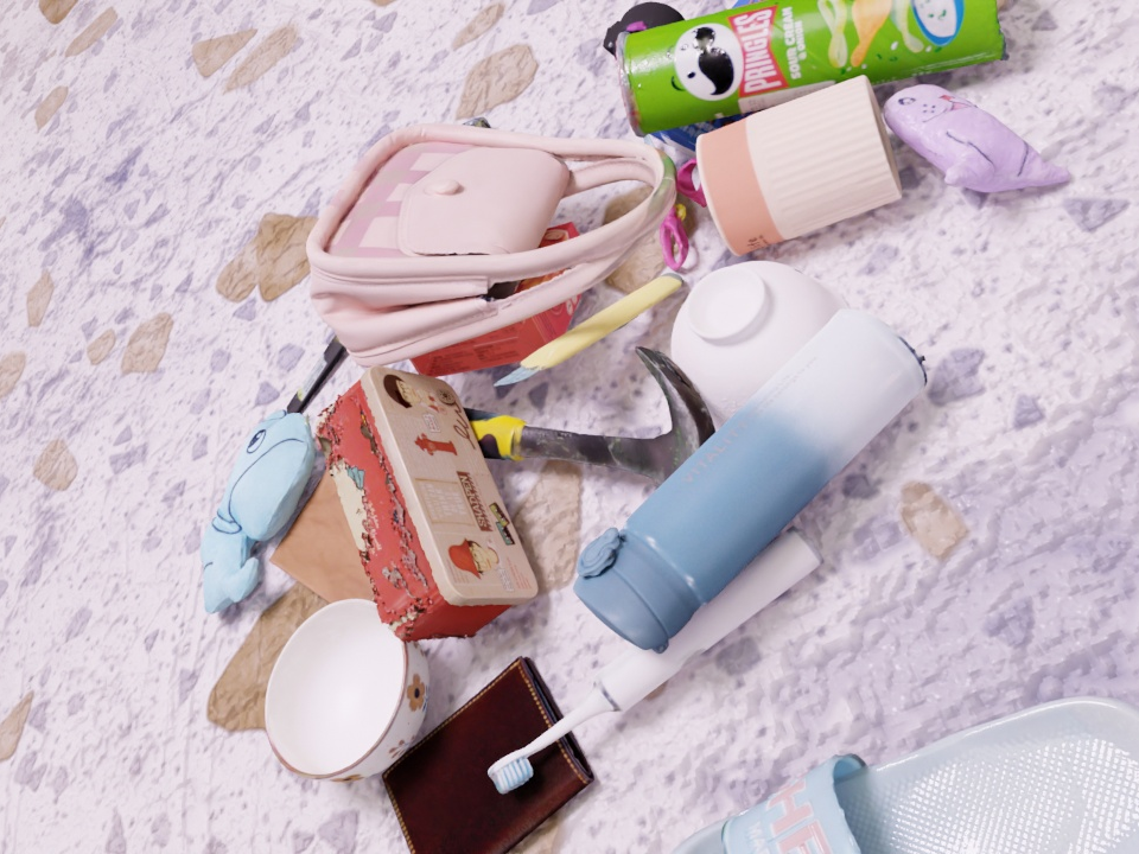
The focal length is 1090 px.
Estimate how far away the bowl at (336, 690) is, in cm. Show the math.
Endpoints: (346, 599), (346, 781)
Actual size ≈ 11.6 cm
Apparent size = 781 - 599 = 182 px
Depth = focal length · actual size / apparent size = 1090 · 11.6 / 182 = 69.5 cm
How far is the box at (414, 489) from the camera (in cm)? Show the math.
Endpoints: (363, 374), (475, 632)
Actual size ≈ 18.1 cm
Apparent size = √((475 - 363)² + (632 - 374)²) = 281 px
Depth = focal length · actual size / apparent size = 1090 · 18.1 / 281 = 70.2 cm
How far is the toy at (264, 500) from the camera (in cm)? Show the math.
Endpoints: (299, 412), (209, 612)
Actual size ≈ 17.0 cm
Apparent size = √((299 - 209)² + (612 - 412)²) = 219 px
Depth = focal length · actual size / apparent size = 1090 · 17.0 / 219 = 84.6 cm
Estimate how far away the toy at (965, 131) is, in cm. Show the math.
Endpoints: (905, 87), (1040, 186)
Actual size ≈ 9.9 cm
Apparent size = √((1040 - 905)² + (186 - 87)²) = 167 px
Depth = focal length · actual size / apparent size = 1090 · 9.9 / 167 = 64.6 cm
